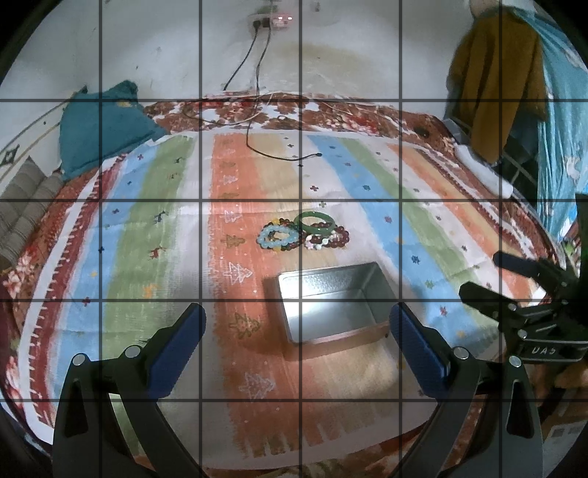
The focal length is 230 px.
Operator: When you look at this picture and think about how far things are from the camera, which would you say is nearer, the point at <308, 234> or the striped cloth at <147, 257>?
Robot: striped cloth at <147, 257>
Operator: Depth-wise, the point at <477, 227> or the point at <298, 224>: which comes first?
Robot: point at <298, 224>
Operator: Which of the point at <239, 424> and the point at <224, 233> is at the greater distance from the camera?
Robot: point at <224, 233>
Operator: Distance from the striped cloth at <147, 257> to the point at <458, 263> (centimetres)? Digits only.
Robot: 62.3
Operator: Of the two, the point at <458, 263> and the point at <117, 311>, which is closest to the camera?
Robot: point at <117, 311>
